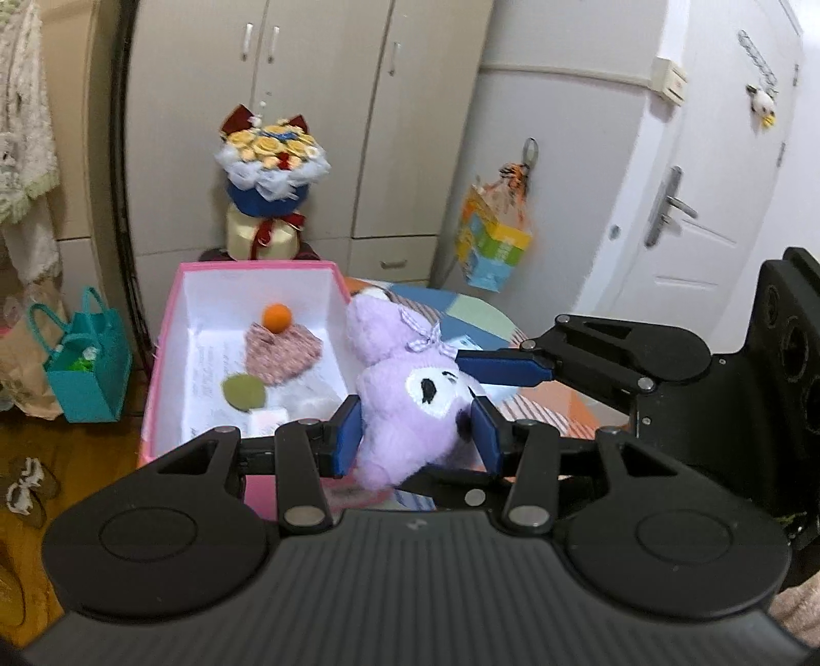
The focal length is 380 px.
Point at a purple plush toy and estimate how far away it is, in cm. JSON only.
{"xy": [410, 405], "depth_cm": 14.1}
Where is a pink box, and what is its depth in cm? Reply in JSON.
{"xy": [164, 359], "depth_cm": 29.6}
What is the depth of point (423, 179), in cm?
121.8
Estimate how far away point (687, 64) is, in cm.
55.0
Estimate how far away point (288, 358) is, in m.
0.425
